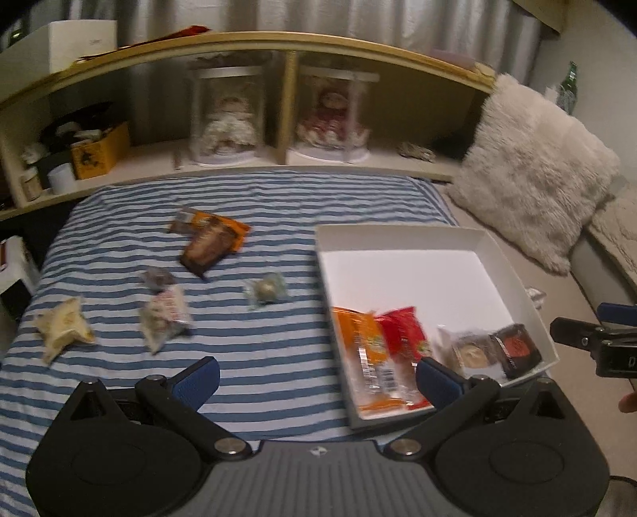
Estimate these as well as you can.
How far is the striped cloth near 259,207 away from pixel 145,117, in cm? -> about 56.0 centimetres
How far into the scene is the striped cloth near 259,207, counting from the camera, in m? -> about 0.485 metres
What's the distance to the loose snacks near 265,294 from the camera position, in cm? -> about 36.8 centimetres
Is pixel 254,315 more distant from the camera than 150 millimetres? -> yes
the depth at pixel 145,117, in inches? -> about 25.4 inches
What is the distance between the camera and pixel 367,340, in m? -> about 0.329 metres
